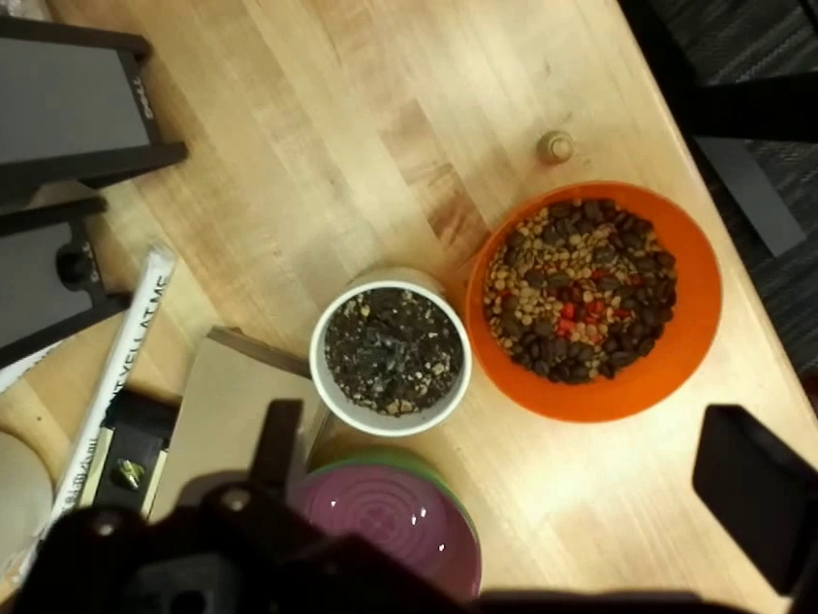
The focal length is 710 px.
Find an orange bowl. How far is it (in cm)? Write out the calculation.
Pixel: (601, 401)
Opposite edges: (469, 335), (718, 268)
Size in the image = √((718 - 469)² + (335 - 268)²) = 258 px
Physical size ≈ 12.7 cm
Depth = focal length × physical size / size in the image = 710 × 12.7 / 258 = 34.9 cm
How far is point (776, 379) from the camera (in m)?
0.389
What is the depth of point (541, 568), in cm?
44.1
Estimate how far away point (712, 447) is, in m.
0.155
